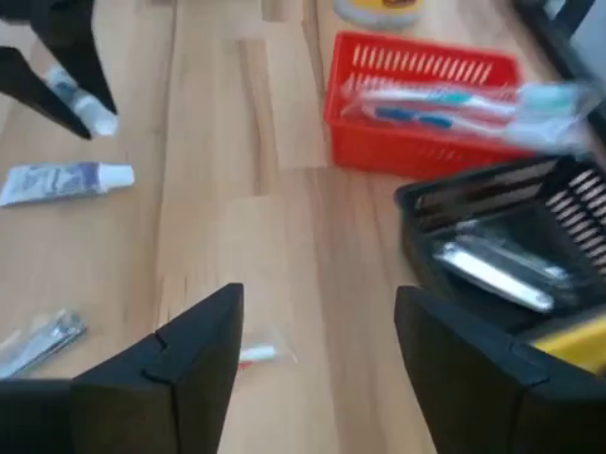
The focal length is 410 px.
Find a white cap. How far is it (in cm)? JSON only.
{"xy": [118, 177], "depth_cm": 30.9}
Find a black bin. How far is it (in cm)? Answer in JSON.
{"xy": [552, 201], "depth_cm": 31.9}
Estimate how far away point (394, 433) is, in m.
0.240
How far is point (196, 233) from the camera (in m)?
0.302
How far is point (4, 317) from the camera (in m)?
0.264
